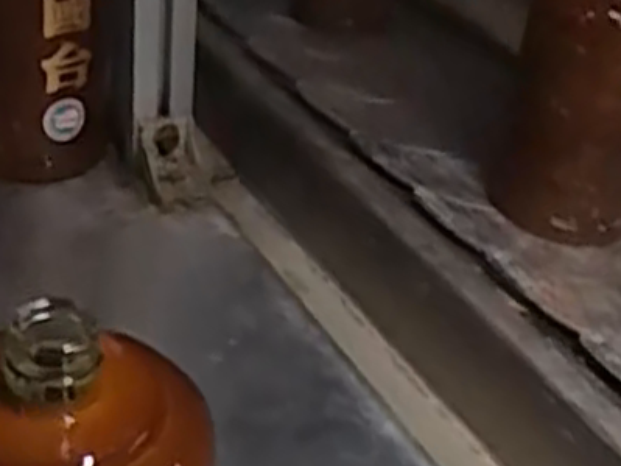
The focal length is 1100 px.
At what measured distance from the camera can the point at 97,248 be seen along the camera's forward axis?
691 millimetres

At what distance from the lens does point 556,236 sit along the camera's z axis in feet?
2.295

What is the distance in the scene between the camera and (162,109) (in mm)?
744

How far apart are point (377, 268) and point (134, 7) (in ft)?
0.746

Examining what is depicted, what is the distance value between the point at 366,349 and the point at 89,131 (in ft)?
0.795

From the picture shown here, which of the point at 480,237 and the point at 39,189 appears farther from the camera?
the point at 39,189

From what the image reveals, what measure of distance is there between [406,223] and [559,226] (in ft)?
0.347

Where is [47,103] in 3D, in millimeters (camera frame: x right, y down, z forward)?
(-171, -84, 716)

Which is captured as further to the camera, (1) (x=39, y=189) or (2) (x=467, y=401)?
(1) (x=39, y=189)

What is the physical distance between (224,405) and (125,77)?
26.3 centimetres

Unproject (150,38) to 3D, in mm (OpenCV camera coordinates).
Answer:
(-105, -127, 713)

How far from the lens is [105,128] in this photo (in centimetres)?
74.0

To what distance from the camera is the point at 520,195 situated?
0.694m

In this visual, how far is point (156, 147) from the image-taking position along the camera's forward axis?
74.1 centimetres

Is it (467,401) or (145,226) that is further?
(145,226)

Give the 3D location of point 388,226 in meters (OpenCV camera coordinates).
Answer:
(0.046, -0.004, 0.648)

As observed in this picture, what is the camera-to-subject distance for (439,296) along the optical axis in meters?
0.617

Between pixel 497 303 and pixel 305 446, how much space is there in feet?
0.469

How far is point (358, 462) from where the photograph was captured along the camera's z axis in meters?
0.540

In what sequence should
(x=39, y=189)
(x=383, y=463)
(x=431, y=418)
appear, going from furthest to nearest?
1. (x=39, y=189)
2. (x=431, y=418)
3. (x=383, y=463)

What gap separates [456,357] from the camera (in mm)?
615

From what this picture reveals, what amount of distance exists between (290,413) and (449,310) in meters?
0.111

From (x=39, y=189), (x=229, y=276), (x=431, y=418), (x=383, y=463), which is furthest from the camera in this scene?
(x=39, y=189)
